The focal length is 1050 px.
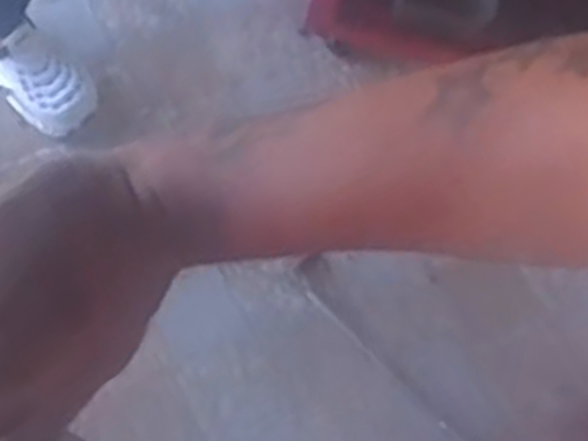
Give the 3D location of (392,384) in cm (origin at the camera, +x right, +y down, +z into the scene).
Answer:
(13.9, 23.9, 156.9)

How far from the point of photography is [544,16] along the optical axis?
68.27 inches

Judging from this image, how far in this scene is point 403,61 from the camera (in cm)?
181.2

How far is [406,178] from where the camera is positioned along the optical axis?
0.402 metres

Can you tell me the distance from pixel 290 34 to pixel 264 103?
0.445ft

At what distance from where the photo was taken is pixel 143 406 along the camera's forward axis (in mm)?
1499

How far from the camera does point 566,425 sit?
1.577 meters

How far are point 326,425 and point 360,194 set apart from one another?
116.2cm

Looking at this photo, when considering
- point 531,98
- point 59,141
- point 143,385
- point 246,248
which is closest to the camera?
point 531,98

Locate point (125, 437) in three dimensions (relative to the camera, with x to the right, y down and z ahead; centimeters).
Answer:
(-23.9, 31.0, 147.8)

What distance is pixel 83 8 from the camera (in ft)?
5.741

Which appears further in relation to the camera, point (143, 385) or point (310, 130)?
point (143, 385)

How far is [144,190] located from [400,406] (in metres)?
1.196

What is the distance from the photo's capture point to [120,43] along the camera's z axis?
1790 millimetres

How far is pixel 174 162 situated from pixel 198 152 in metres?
0.010

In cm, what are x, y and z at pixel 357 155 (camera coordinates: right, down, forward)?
(2.2, -2.3, 40.4)

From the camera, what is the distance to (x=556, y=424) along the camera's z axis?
157.7 centimetres

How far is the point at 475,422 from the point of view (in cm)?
157.3

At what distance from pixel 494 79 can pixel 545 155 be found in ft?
0.108

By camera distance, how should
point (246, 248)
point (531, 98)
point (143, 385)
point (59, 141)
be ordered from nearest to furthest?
point (531, 98) → point (246, 248) → point (143, 385) → point (59, 141)

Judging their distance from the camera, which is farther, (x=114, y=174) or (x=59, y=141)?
(x=59, y=141)

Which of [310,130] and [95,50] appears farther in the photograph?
[95,50]

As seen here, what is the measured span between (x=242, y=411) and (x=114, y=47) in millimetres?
674
